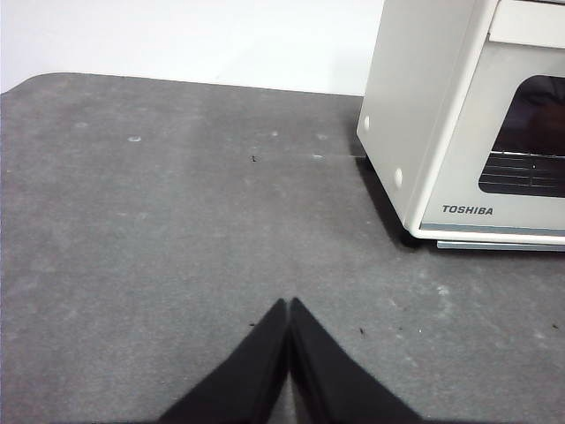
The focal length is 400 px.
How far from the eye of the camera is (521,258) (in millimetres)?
364

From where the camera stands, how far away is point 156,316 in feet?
0.872

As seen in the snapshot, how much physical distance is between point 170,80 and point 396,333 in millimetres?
594

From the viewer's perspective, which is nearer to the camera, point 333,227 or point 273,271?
point 273,271

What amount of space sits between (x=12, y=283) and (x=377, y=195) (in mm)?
333

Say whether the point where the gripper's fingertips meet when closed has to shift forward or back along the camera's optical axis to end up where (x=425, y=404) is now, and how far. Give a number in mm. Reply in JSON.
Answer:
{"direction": "forward", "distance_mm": 111}

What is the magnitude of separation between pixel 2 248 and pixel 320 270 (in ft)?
0.801

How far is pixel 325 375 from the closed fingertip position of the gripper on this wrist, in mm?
47

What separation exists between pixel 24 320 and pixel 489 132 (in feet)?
1.081

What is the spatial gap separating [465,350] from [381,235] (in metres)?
0.128

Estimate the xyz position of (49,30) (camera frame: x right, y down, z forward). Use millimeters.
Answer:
(-380, -289, 637)

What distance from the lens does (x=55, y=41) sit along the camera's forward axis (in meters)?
0.647

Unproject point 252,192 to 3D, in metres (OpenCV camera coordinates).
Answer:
(-0.038, -0.021, 0.412)

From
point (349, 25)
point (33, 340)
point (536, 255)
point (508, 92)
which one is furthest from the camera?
point (349, 25)

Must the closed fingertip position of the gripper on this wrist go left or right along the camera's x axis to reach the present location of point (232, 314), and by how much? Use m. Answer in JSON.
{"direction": "left", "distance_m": 0.040}

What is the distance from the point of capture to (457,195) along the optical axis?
308mm

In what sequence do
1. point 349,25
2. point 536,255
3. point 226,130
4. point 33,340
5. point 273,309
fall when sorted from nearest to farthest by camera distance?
point 273,309 → point 33,340 → point 536,255 → point 226,130 → point 349,25

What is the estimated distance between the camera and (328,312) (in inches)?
11.23

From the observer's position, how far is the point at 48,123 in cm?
50.1

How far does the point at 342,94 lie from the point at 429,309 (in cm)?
51.6

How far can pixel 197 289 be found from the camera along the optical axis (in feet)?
0.953

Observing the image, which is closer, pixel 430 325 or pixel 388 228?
pixel 430 325

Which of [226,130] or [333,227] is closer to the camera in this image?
[333,227]

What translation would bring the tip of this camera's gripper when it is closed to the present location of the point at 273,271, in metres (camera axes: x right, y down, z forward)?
(-0.014, 0.017, 0.192)

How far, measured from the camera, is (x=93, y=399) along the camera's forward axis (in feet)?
0.706

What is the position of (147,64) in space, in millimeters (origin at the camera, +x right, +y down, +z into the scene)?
(-237, -248, 676)

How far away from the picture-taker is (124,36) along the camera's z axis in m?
0.650
